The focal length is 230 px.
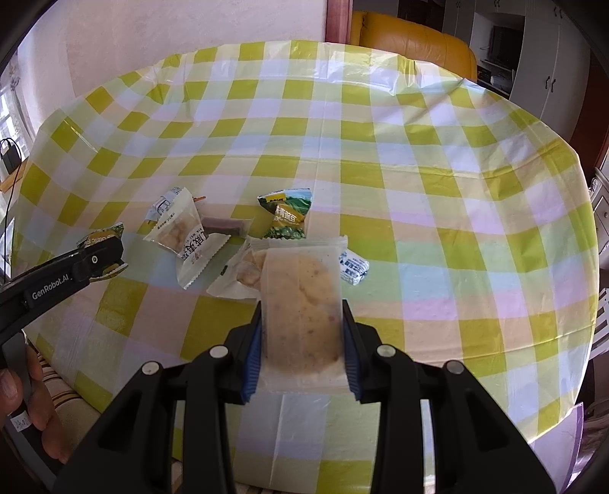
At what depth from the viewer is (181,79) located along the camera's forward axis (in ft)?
1.22

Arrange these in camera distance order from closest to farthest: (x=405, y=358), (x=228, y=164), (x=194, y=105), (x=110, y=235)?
(x=405, y=358) → (x=110, y=235) → (x=228, y=164) → (x=194, y=105)

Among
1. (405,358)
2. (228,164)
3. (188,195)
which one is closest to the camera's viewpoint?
(405,358)

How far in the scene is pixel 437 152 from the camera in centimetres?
30.1

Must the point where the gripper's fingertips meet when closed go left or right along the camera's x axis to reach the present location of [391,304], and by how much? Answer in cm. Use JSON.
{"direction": "right", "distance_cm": 7.2}

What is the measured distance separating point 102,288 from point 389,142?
17.10 inches

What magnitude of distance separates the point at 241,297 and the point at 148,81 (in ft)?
1.90

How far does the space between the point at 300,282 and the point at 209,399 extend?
2.65 inches

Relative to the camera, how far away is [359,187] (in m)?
0.27

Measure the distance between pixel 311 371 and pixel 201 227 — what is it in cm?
15.3

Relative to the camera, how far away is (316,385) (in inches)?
3.46

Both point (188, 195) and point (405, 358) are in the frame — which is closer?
point (405, 358)

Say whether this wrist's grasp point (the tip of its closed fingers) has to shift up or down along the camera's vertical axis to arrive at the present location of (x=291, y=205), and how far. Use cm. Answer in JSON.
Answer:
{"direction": "up", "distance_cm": 7.6}

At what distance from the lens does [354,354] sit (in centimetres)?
7.7

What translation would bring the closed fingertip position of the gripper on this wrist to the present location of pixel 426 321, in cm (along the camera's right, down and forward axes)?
(10.1, 2.3, 4.0)

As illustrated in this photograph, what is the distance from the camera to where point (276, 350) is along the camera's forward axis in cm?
9.3

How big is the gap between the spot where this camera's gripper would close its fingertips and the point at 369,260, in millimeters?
101

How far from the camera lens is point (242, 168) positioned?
29.5 centimetres

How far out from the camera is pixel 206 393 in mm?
54

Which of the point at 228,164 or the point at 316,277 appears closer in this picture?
the point at 316,277

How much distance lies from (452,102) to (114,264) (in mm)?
556

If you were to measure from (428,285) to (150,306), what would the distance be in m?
0.25

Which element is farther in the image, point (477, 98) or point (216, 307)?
point (477, 98)

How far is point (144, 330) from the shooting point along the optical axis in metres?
0.16

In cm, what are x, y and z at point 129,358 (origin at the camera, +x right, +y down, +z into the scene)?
(-14.5, 9.0, 14.1)

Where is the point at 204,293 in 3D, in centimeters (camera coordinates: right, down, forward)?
(-8.3, 3.7, 18.2)

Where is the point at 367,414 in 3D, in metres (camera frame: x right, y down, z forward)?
(0.044, 0.113, 0.128)
